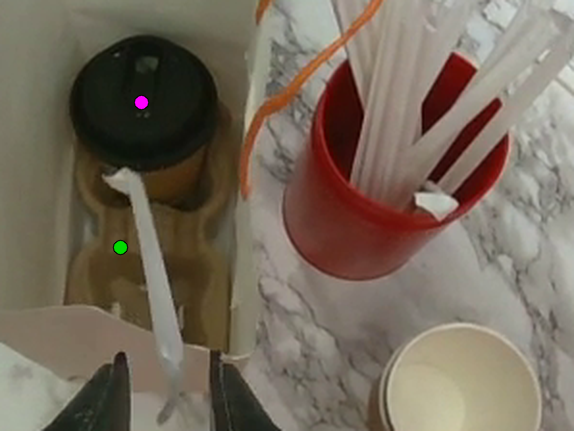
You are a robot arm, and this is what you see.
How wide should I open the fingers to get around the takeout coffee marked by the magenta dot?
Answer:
86 millimetres.
